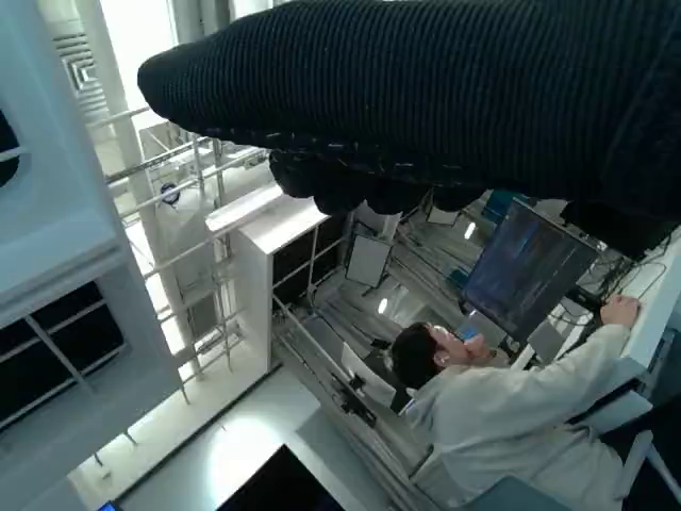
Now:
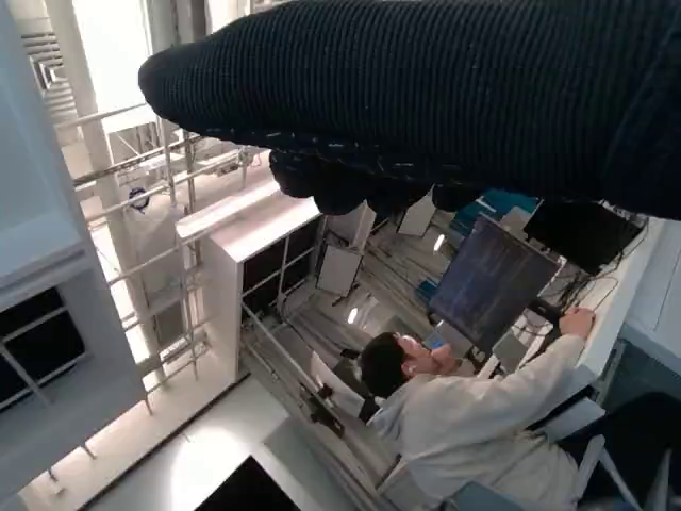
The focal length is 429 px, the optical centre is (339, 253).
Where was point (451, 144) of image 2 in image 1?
on the gripper
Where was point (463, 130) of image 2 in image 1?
on the gripper
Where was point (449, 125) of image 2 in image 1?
on the gripper
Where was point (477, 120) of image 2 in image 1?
on the gripper
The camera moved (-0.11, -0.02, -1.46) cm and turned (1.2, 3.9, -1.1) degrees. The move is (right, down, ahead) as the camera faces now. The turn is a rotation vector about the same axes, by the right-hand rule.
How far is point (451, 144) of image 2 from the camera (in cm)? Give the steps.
Same point in image 1: it moves with the camera, so can't triangulate
Depth ~ 6.5 cm
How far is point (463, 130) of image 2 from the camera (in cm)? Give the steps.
Same point in image 1: it moves with the camera, so can't triangulate
Depth ~ 6.3 cm
